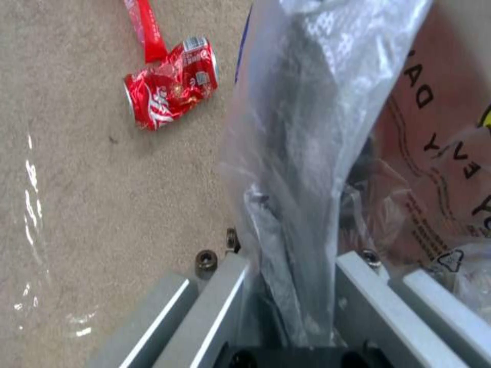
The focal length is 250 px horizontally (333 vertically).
I need the length of the crushed red can. No need to be exact. Say it as you would aloud. -> One hundred twenty-nine millimetres.
